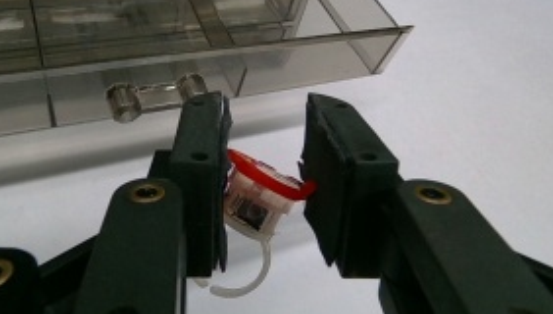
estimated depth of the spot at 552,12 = 17.9 in
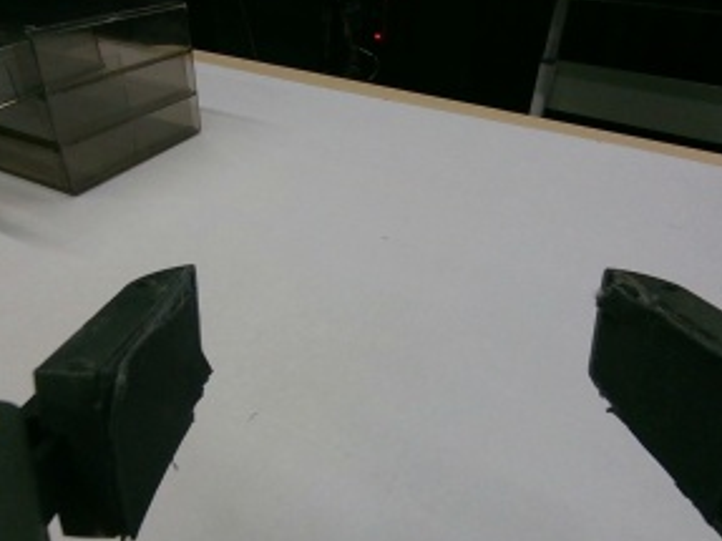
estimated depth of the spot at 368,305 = 11.1 in
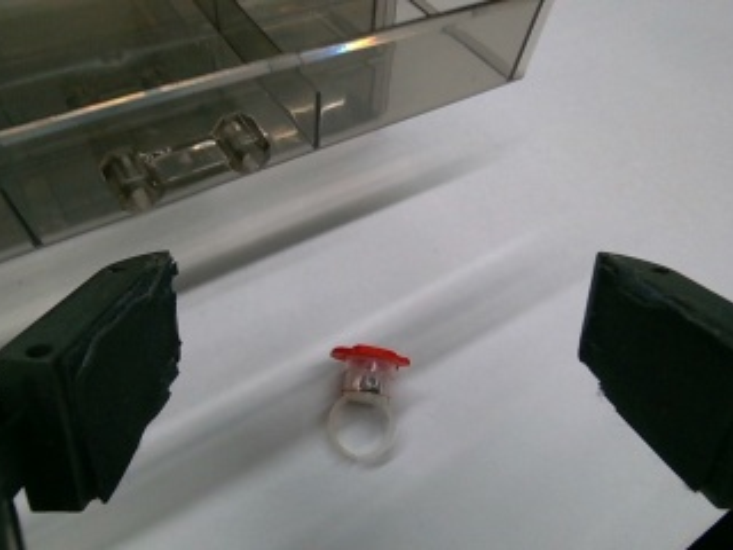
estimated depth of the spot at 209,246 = 7.6 in
